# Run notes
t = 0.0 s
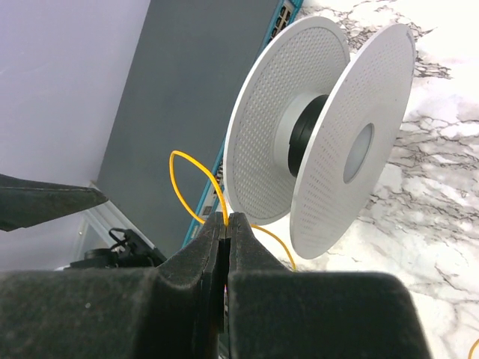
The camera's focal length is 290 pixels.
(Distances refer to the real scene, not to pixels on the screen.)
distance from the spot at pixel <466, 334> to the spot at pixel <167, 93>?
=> Approx. 49.8 centimetres
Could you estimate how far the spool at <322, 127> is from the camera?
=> Approx. 17.1 centimetres
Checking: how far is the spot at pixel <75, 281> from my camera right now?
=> Approx. 3.3 centimetres
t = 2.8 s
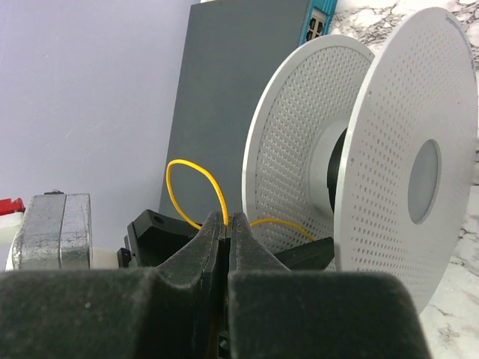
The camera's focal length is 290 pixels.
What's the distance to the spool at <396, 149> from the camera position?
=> Approx. 15.1 centimetres
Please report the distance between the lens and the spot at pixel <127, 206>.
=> Approx. 68.6 centimetres
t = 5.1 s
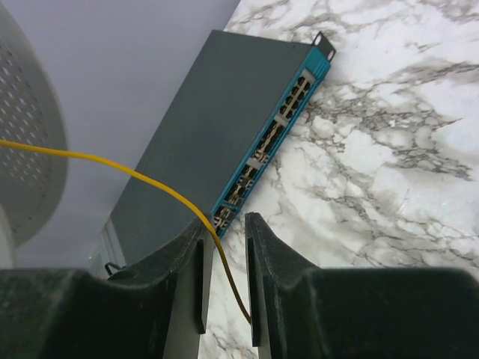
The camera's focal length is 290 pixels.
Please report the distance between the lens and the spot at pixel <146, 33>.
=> Approx. 60.4 centimetres
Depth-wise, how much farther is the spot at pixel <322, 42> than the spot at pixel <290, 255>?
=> Approx. 27.8 centimetres
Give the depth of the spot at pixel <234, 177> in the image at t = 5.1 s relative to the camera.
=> Approx. 38.8 centimetres
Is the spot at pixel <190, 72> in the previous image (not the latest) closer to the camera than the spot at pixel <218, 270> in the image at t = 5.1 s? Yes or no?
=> No
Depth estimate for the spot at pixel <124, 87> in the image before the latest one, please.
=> Approx. 59.9 centimetres
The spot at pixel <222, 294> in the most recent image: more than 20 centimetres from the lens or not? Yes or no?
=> Yes
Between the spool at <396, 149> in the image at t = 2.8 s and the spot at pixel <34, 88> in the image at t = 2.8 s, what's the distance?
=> Approx. 59.1 centimetres
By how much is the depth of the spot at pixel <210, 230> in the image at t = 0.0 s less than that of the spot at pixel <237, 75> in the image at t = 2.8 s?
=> 31.3 centimetres
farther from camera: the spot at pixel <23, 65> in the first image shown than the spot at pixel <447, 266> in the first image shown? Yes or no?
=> Yes
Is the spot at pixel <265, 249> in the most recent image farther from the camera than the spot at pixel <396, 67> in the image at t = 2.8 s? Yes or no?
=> No
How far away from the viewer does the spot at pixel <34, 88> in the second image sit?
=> Approx. 51.2 centimetres
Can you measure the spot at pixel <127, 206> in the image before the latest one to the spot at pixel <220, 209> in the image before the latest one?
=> Approx. 32.8 centimetres
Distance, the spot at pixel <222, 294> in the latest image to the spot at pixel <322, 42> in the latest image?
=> Approx. 35.2 centimetres
